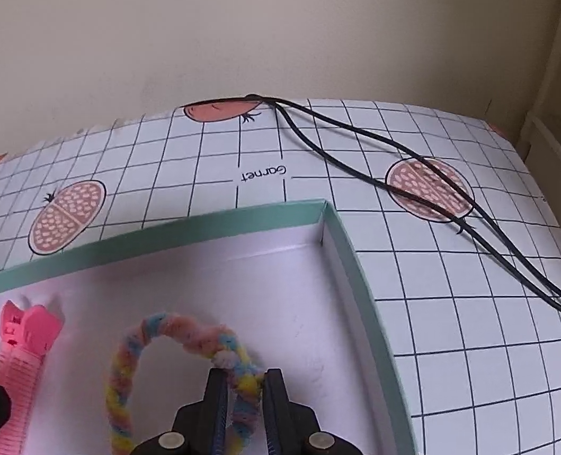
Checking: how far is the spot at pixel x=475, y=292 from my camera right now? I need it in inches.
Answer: 6.6
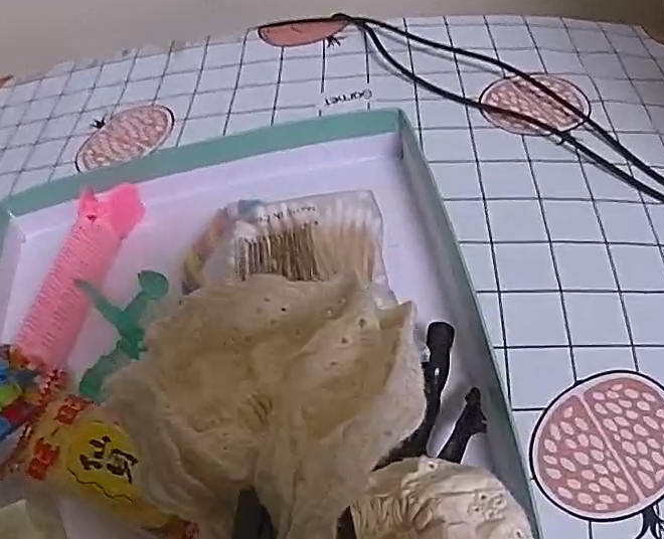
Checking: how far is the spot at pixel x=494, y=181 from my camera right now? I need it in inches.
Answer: 12.5
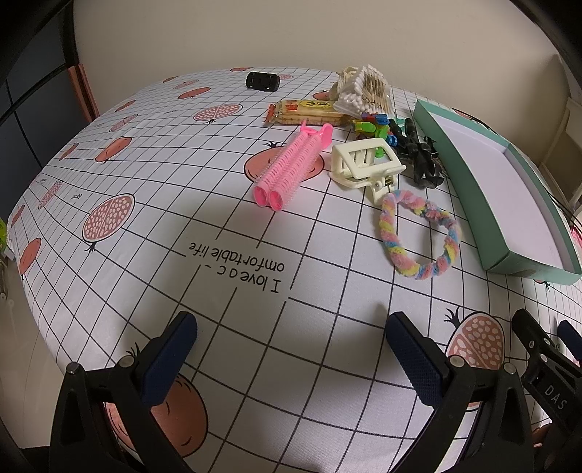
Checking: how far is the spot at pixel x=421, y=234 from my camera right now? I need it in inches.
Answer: 5.9
